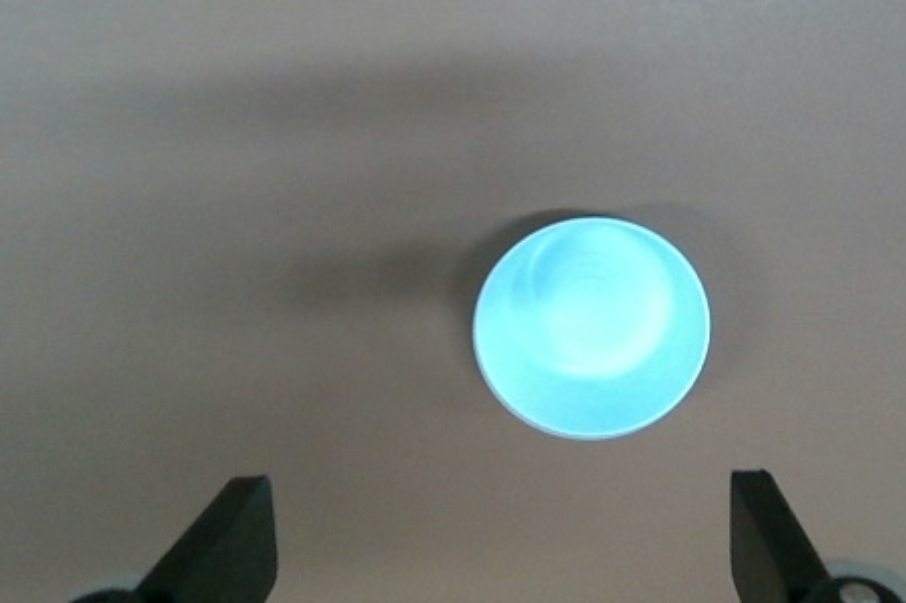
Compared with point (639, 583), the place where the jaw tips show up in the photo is higher.
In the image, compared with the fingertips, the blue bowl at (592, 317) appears higher.
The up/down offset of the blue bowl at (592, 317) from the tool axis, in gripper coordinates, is 1.3 in down.
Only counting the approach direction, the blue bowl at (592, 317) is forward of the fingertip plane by 10.5 in.
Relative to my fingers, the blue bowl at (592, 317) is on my right.
